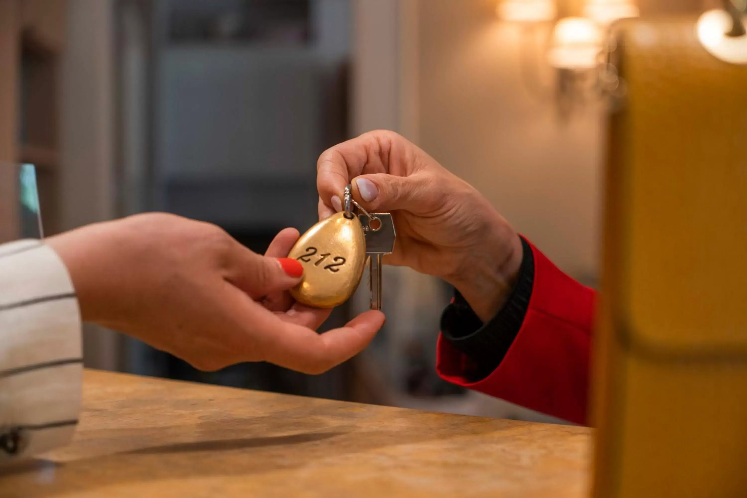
* **more distant of point (713,63) / the red jacket sleeve at (539,350):** the red jacket sleeve at (539,350)
* **real distance the red jacket sleeve at (539,350) to the silver key at (377,248):** 12.9 centimeters
* **closest to lens, the silver key at (377,248) or point (666,120):** point (666,120)
* **camera depth of the black knit cuff at (493,331):** 69.1 centimeters
